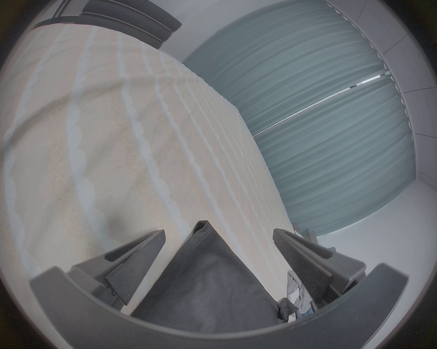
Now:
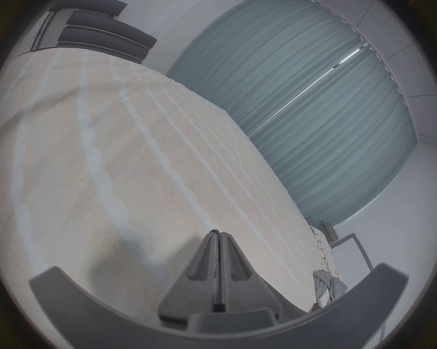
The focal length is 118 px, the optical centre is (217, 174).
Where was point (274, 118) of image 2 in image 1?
[281, 123]
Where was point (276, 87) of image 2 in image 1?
[290, 94]
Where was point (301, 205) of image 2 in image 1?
[290, 210]
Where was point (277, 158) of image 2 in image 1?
[276, 162]
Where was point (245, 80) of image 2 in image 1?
[261, 81]
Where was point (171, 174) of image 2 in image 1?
[194, 167]
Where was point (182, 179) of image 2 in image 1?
[201, 171]
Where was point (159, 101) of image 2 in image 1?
[185, 99]
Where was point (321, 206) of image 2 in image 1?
[308, 215]
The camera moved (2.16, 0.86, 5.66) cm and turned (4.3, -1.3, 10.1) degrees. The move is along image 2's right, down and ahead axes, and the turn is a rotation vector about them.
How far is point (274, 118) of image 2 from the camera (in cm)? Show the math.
Match in image 1: (281, 123)
Lens distortion: too large to triangulate
Depth ≈ 110.7 cm
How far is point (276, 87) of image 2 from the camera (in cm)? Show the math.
Match in image 1: (290, 94)
Lens distortion: too large to triangulate
Depth ≈ 99.4 cm
